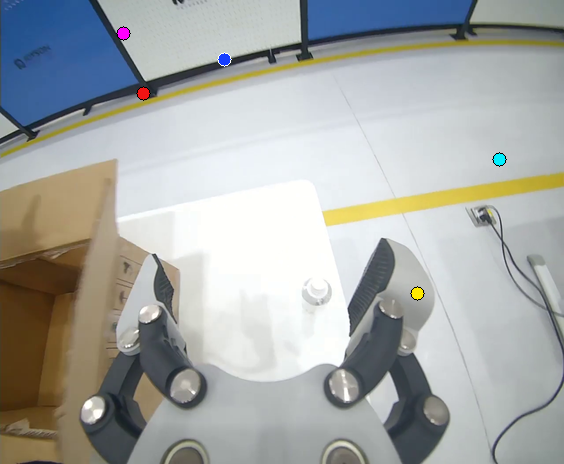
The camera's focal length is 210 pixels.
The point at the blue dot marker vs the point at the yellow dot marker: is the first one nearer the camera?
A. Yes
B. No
B
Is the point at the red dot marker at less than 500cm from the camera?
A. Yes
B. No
A
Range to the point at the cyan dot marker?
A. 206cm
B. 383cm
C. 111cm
C
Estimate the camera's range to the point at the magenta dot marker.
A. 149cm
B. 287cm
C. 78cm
A
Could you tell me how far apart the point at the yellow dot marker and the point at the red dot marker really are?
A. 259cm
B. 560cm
A
